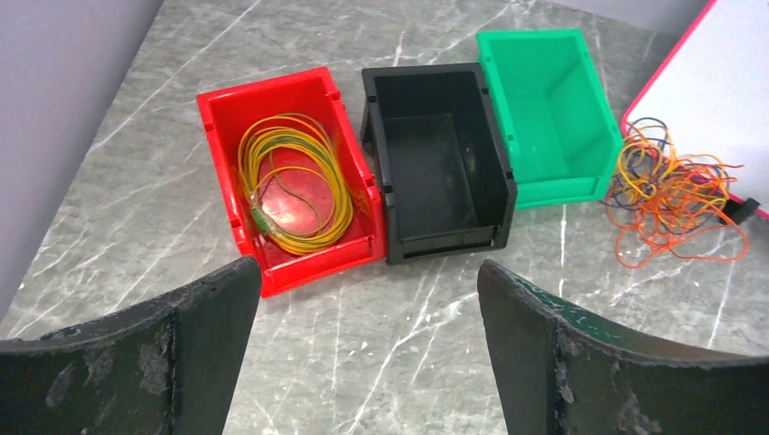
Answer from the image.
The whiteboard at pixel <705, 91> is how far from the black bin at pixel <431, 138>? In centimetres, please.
31.1 centimetres
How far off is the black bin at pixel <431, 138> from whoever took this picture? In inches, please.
17.4 inches
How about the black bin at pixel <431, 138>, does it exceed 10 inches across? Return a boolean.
false
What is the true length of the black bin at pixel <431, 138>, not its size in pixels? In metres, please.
0.182 metres
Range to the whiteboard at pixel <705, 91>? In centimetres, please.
43.2 centimetres
